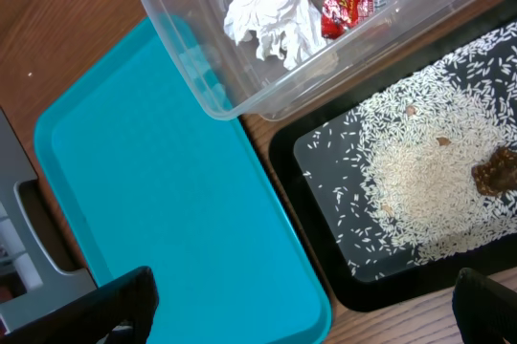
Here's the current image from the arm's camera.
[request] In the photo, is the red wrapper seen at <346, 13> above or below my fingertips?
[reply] The red wrapper seen at <346, 13> appears above the fingertips in the photo.
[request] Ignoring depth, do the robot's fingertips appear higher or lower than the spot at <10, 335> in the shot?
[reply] In the shot, the robot's fingertips appear higher than the spot at <10, 335>.
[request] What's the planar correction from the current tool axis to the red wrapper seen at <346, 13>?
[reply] Go 36 mm to the right and 84 mm up.
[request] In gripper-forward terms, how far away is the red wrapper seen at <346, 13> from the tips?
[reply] Roughly 231 mm.
